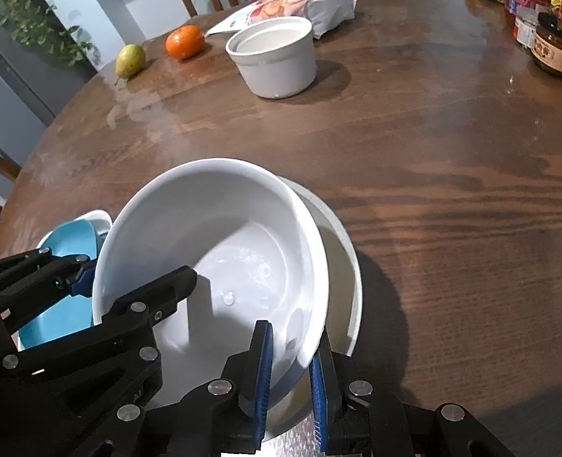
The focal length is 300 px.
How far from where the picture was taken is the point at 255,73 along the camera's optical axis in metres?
0.26

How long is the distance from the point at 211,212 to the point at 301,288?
0.06 meters

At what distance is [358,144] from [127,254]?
18.5 centimetres

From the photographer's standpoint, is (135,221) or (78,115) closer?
(135,221)

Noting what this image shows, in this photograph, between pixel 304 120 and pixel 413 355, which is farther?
pixel 304 120

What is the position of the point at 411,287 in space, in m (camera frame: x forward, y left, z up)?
(0.166, -0.078, -0.035)

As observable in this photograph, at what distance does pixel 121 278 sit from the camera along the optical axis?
142 millimetres

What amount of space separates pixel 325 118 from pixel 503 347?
0.23m

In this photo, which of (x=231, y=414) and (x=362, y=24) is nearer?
(x=231, y=414)

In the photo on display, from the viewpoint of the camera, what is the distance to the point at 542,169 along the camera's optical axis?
6.87 inches

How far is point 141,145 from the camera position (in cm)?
31.8

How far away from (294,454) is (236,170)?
0.508ft

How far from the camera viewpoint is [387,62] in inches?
10.99

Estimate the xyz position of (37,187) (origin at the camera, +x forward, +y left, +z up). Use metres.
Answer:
(0.383, 0.408, 0.078)

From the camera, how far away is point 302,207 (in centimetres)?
11.4

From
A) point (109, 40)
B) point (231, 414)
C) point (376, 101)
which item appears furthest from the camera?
point (109, 40)

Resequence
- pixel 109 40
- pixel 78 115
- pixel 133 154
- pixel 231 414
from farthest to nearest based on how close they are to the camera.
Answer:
pixel 109 40 > pixel 78 115 > pixel 133 154 > pixel 231 414

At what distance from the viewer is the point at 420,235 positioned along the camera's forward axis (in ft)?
0.59

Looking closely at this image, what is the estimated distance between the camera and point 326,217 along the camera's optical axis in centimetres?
15.2

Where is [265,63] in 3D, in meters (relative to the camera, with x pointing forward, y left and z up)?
(0.240, 0.014, 0.147)

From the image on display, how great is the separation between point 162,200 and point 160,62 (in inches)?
17.23

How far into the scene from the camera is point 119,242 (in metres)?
0.14

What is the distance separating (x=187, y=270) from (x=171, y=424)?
0.10 meters
